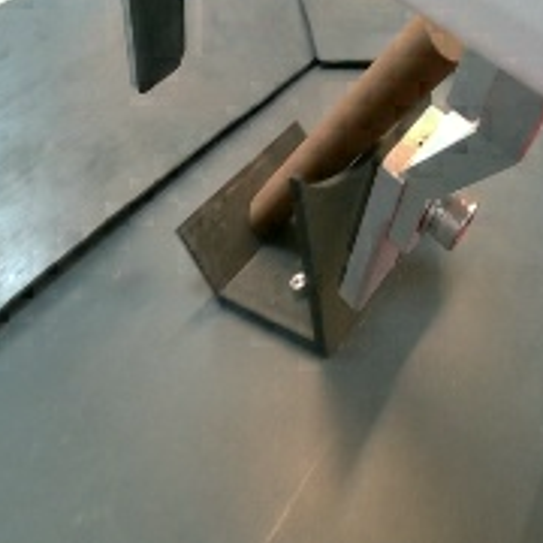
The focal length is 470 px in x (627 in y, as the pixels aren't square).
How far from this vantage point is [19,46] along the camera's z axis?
0.400 meters

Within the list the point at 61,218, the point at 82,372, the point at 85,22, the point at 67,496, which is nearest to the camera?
the point at 67,496

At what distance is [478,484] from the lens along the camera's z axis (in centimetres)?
18.4

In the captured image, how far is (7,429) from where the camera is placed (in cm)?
25.5

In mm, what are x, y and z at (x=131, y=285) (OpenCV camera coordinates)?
(-100, 7, 327)

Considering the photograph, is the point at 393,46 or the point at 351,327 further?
the point at 351,327

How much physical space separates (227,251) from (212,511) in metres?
0.129

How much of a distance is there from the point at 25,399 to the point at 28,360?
0.105 ft

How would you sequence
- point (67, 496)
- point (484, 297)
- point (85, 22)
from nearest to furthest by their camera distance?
point (67, 496), point (484, 297), point (85, 22)

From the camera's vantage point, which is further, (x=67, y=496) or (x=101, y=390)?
(x=101, y=390)

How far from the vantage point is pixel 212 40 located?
493 millimetres

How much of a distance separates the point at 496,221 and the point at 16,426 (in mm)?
288

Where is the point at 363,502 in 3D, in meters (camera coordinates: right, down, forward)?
(0.035, 0.066, 0.187)

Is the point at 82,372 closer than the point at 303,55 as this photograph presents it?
Yes

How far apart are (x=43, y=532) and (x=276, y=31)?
0.456 meters

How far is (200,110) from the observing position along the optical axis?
459mm

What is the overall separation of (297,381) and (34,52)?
13.45 inches

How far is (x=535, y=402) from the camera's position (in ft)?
0.660

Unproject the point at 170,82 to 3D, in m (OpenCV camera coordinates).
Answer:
(-0.100, -0.140, 0.454)

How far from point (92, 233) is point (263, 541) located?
261 millimetres

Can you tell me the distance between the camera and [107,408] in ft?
0.820

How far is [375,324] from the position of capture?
25.0cm

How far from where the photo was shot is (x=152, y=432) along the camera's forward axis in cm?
23.2
